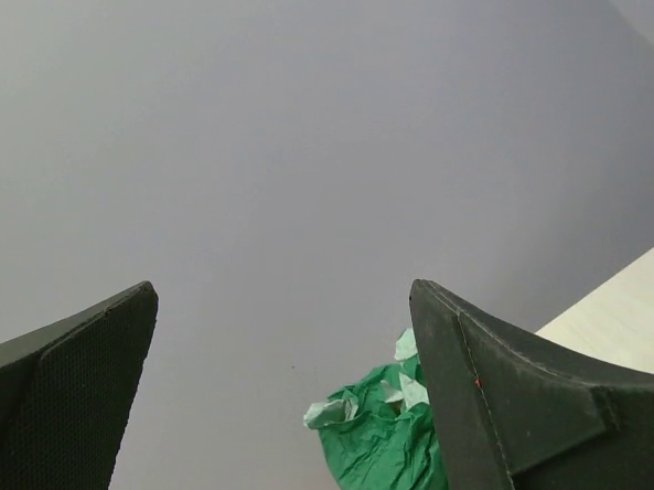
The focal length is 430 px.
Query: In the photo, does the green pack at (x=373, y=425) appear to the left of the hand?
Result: nope
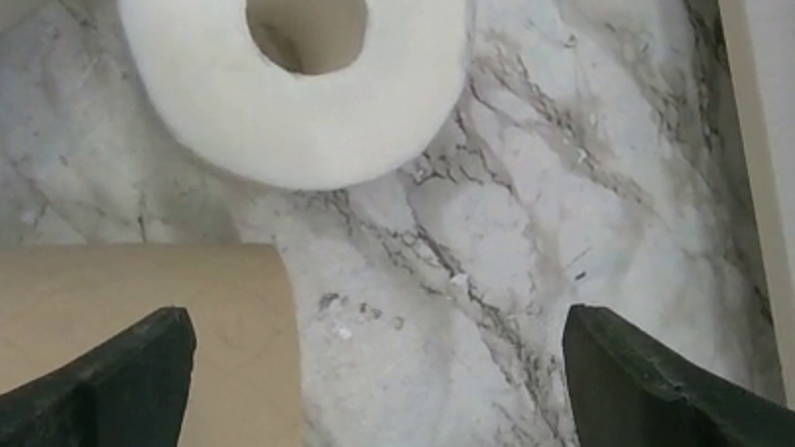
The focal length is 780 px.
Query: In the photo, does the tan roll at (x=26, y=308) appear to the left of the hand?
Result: yep
